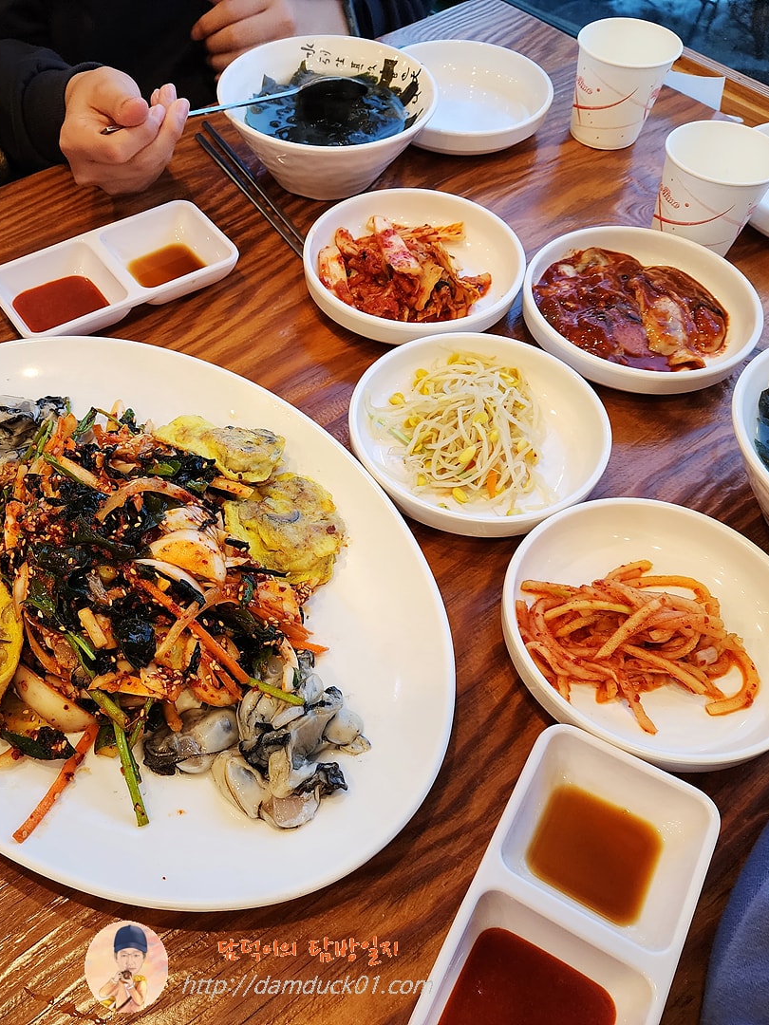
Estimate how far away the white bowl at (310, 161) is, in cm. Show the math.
Edge pixels: (217, 98), (436, 98)
Real size ≈ 15.7 cm
Size in pixels = 436 − 217 = 219 px
Focal length ≈ 910 px
Depth = focal length × real size ÷ size in pixels = 910 × 15.7 ÷ 219 = 65.2 cm
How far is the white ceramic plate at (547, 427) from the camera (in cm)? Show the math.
Edge pixels: (348, 432), (610, 432)
Real size ≈ 14.9 cm
Size in pixels = 610 − 348 = 262 px
Depth = focal length × real size ÷ size in pixels = 910 × 14.9 ÷ 262 = 51.8 cm
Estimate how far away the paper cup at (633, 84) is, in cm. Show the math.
Edge pixels: (626, 18), (626, 147)
Real size ≈ 9.7 cm
Size in pixels = 147 − 18 = 129 px
Depth = focal length × real size ÷ size in pixels = 910 × 9.7 ÷ 129 = 68.4 cm
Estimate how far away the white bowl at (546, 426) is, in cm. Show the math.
Edge pixels: (349, 434), (610, 434)
Real size ≈ 14.8 cm
Size in pixels = 610 − 349 = 261 px
Depth = focal length × real size ÷ size in pixels = 910 × 14.8 ÷ 261 = 51.6 cm
